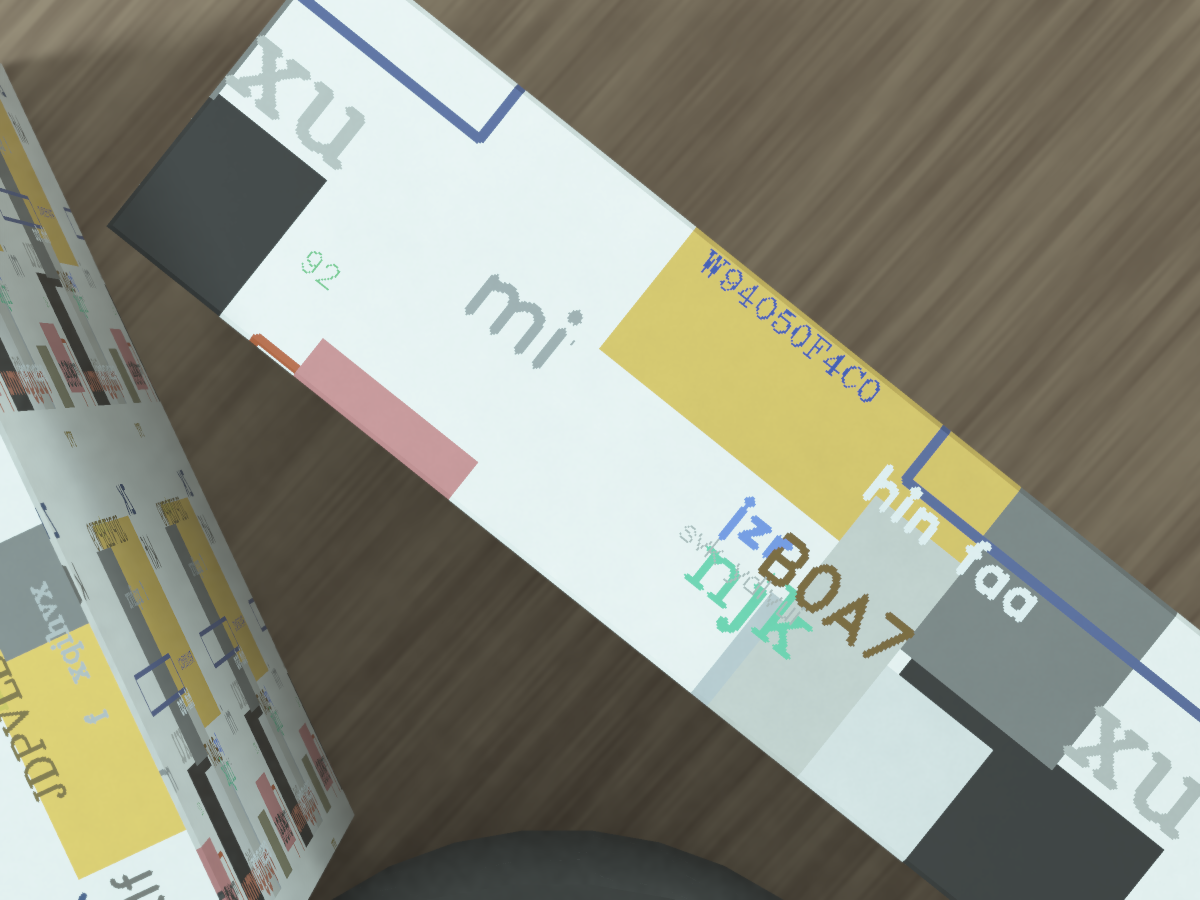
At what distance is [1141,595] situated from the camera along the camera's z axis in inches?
22.60

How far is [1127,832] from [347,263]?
0.157m

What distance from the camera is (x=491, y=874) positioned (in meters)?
0.664

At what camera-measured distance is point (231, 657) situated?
0.664 metres

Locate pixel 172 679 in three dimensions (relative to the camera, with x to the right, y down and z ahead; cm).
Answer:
(-7.0, 3.8, 58.3)

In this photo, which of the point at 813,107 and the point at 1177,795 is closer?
the point at 1177,795

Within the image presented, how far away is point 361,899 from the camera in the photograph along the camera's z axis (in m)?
0.693

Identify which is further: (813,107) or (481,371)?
(813,107)

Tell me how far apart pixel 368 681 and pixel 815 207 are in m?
0.135

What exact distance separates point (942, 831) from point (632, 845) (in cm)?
15.6

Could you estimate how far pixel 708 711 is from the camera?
736 mm

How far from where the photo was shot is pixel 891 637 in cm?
57.4

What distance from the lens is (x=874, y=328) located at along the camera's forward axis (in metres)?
0.735

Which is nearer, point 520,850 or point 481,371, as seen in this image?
point 481,371

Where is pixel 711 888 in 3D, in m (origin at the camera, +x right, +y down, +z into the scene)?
(0.022, 0.085, 0.684)

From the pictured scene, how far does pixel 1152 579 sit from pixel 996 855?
0.567 ft

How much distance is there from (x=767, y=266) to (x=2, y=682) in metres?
0.246

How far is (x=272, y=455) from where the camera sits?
735 millimetres

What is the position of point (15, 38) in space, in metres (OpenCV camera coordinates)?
(-0.121, -0.085, 0.733)

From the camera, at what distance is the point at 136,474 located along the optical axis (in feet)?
2.136

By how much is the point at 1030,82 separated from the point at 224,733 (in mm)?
233
